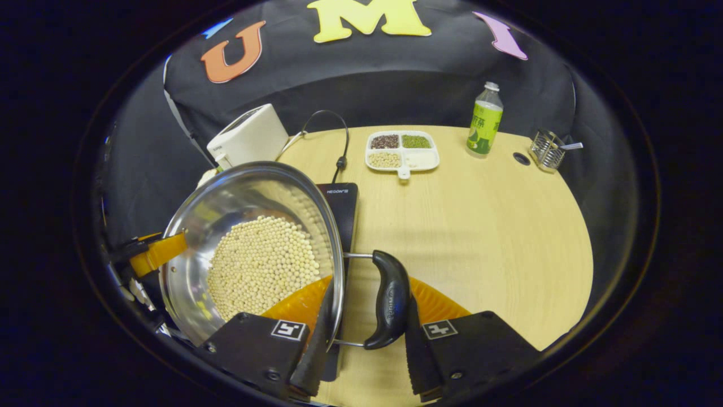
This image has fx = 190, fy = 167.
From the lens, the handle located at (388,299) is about 9.9 cm away.
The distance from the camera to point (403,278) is 11.2 cm.
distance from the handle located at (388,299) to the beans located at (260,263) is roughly 16.9 cm
